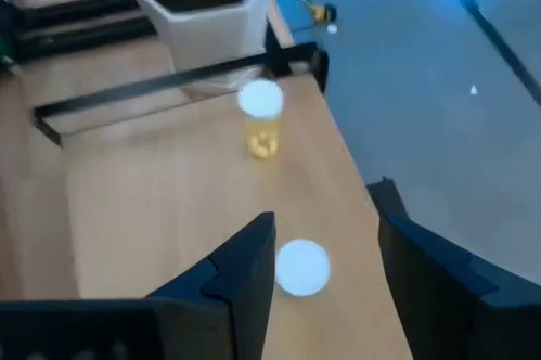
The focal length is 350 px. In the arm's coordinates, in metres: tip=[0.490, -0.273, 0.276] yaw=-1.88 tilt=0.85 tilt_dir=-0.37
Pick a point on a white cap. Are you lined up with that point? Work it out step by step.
White cap: at (260, 94)
Where the gripper would land, going straight down: (305, 287)
Error right in the picture ≈ -0.030 m
Error up in the picture ≈ 0.098 m
Picture right, in the arm's axes = (cos(yaw), sin(yaw)) = (cos(-1.88), sin(-1.88)) = (-0.304, -0.953)
Picture up, in the arm's axes = (-sin(yaw), cos(yaw)) = (0.953, -0.304)
Move = error right * picture right + error up * picture up = -0.030 * (-0.304, -0.953) + 0.098 * (0.953, -0.304) = (0.103, -0.001) m
New position = tip + move = (0.490, -0.273) + (0.103, -0.001) = (0.593, -0.274) m
Distance to move = sqrt(0.103^2 + (-0.001)^2) = 0.103 m
Lined up (within 0.02 m)? 0.103 >= 0.02, so no
